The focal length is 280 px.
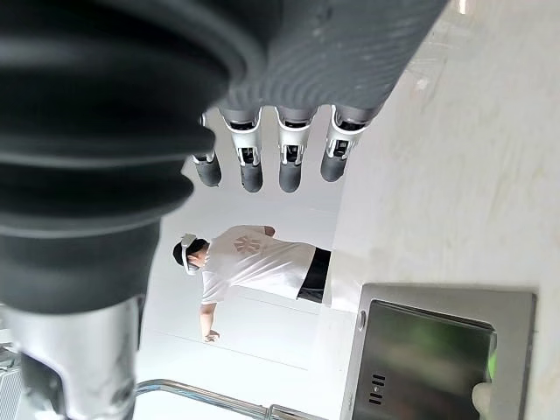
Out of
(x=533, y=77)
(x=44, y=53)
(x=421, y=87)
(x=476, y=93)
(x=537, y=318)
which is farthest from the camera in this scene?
(x=421, y=87)

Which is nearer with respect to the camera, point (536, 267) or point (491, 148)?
point (536, 267)

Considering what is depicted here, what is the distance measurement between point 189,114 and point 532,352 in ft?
0.690

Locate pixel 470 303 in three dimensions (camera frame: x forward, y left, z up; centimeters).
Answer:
(21.0, -15.4, -5.9)

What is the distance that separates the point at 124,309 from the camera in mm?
69

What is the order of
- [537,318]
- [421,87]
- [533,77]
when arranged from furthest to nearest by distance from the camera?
[421,87] → [533,77] → [537,318]

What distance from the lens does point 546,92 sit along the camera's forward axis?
18.0 cm

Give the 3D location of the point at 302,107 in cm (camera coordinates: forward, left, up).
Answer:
(9.8, -1.2, 4.2)

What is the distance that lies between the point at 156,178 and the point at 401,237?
37.9 cm

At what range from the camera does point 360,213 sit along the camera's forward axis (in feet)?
2.194

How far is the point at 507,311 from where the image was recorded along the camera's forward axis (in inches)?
6.78

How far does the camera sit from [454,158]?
0.284 m

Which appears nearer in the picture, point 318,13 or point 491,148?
point 318,13

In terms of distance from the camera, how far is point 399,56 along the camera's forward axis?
0.256 ft

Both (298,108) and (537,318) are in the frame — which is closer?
(298,108)

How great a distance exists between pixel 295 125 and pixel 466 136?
0.229m

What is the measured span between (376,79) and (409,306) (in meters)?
0.285

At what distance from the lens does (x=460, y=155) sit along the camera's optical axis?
27.4 cm

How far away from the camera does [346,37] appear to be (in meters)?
0.071

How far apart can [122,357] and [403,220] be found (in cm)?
38.7

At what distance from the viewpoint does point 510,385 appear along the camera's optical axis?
0.159m

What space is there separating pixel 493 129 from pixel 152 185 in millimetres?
284

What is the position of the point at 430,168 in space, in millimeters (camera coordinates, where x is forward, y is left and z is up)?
(334, -197, 69)
